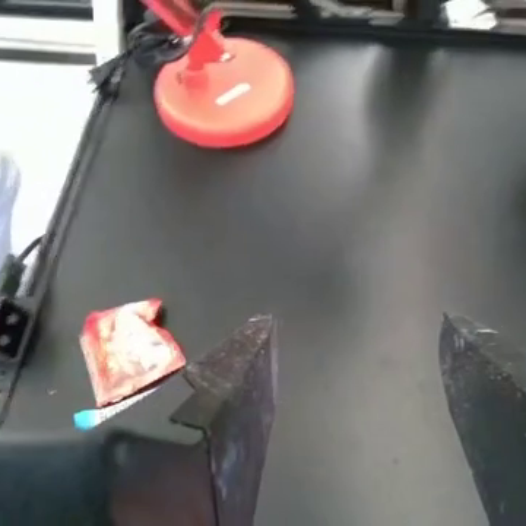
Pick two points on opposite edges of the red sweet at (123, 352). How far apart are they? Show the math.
True size ≈ 7.3 cm
Endpoints: (87, 362), (175, 338)
Size in pixels = sqrt((175 - 87)^2 + (362 - 338)^2) = 91 px
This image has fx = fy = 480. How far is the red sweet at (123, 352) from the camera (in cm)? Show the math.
Depth = focal length * true size / size in pixels = 480 * 7.3 / 91 = 38.5 cm
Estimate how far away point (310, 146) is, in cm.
50.6
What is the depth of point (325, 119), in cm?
52.6
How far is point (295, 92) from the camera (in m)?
0.55
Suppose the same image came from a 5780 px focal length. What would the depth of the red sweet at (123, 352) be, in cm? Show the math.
Depth = focal length * true size / size in pixels = 5780 * 7.3 / 91 = 463.7 cm
